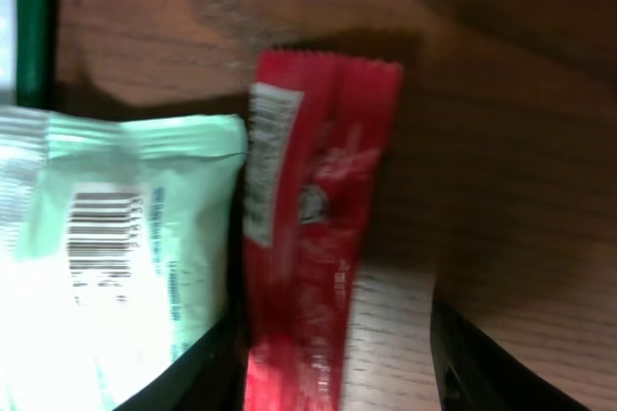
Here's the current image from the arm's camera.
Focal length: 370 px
> Current distance from fingertips to the red snack packet at (325, 95)? Answer in a sentence.
The Euclidean distance from the gripper fingertips to the red snack packet at (325, 95) is 60 mm.
